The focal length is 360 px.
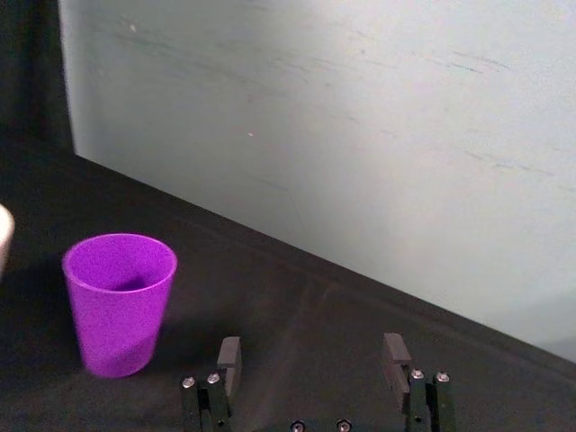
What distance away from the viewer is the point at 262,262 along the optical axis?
411 millimetres

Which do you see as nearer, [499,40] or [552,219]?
[499,40]

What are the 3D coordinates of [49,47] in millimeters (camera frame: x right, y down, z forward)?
(-494, -351, 727)

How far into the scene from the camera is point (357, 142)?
2.197ft

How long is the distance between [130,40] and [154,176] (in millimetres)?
306

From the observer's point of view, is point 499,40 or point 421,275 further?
point 421,275

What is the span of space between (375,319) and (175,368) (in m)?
0.20

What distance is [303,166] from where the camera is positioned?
723 mm

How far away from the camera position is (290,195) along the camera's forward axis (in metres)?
0.76

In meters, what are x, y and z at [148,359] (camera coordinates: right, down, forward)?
(-0.101, 0.103, 0.255)

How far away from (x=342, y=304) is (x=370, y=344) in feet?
0.17

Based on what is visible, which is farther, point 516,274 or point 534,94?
point 516,274

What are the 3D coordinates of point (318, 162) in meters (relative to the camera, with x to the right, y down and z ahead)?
(0.061, -0.108, 0.710)

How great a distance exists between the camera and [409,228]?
2.265 ft

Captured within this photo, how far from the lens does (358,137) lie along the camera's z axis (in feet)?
2.18

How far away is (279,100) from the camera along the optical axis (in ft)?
2.28

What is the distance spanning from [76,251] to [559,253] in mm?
724

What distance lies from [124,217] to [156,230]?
4.4 centimetres

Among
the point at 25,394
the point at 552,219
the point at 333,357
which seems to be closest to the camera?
the point at 25,394

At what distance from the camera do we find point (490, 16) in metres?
0.54

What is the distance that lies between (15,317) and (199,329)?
5.44 inches

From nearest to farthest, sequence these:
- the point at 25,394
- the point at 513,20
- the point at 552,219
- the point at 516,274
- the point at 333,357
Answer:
1. the point at 25,394
2. the point at 333,357
3. the point at 513,20
4. the point at 552,219
5. the point at 516,274

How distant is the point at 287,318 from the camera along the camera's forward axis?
34.2cm
